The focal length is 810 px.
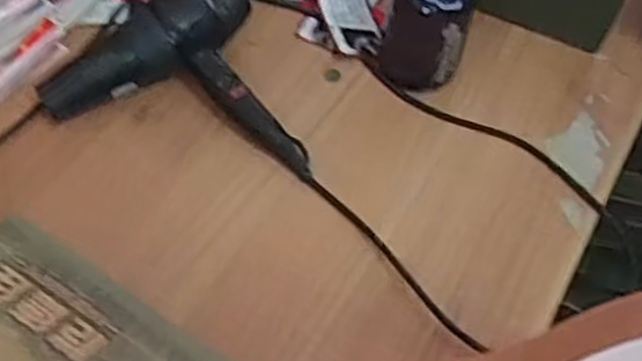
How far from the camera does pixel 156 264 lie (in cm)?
75.4

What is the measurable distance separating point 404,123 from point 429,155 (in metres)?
0.047

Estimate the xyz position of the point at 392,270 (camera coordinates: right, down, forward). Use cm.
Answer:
(6.9, 8.5, 78.5)

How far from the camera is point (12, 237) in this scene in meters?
0.637

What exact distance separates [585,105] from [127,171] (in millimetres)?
514

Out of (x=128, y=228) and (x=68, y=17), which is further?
(x=68, y=17)

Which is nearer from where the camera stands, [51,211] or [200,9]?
[51,211]

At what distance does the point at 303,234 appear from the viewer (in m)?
0.795

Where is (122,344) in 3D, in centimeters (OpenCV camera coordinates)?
(-14.3, 11.7, 58.7)

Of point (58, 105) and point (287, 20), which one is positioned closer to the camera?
point (58, 105)

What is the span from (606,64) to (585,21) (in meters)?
0.062

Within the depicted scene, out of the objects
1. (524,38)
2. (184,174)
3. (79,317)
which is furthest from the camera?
(524,38)

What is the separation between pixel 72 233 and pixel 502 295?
40.5 centimetres

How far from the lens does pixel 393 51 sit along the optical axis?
89.1 centimetres

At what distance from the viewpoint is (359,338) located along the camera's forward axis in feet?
2.438

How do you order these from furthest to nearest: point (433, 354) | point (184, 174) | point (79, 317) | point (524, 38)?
point (524, 38)
point (184, 174)
point (433, 354)
point (79, 317)

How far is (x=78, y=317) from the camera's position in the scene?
1.957ft

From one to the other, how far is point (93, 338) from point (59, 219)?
202 mm

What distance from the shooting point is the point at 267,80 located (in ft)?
2.888

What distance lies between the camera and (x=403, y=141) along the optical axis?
86.1cm

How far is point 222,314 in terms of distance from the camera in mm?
742

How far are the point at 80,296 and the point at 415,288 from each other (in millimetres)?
315

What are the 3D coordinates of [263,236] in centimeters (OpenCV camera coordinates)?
(-5.6, 5.4, 78.8)
